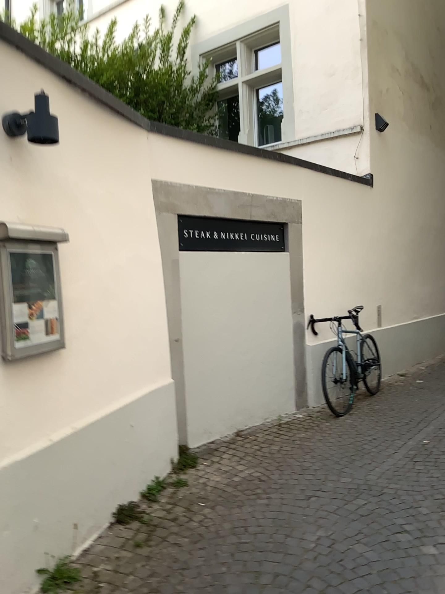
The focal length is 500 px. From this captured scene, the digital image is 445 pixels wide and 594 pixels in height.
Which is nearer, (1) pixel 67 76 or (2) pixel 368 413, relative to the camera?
(1) pixel 67 76

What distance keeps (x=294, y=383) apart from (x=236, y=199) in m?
1.92

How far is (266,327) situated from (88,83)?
2.64 m

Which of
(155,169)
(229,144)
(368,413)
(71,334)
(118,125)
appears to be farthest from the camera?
(368,413)

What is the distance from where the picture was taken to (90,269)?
9.20ft

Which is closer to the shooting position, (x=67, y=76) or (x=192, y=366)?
(x=67, y=76)

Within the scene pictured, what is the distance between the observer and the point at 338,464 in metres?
3.62

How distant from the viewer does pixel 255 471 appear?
11.5 feet

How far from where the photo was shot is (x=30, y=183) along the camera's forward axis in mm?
2332

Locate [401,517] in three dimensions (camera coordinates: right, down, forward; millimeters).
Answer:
(1008, 1260, 2814)

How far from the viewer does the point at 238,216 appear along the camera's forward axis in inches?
173

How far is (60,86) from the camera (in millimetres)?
2623

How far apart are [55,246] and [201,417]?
2168 millimetres

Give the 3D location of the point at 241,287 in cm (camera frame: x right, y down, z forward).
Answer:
(16, -7, 445)

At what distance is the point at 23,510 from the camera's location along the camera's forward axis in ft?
7.14

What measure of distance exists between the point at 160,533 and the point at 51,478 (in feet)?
2.34

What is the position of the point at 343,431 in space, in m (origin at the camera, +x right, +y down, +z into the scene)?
(1.05, 1.19, 4.34)

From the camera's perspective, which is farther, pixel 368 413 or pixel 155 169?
pixel 368 413

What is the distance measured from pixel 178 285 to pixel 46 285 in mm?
1615

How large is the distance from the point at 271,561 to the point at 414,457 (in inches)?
69.6

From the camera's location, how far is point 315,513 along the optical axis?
9.48 feet

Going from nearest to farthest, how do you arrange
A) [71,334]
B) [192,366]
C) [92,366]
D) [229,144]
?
1. [71,334]
2. [92,366]
3. [192,366]
4. [229,144]

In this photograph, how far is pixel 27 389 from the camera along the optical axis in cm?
226
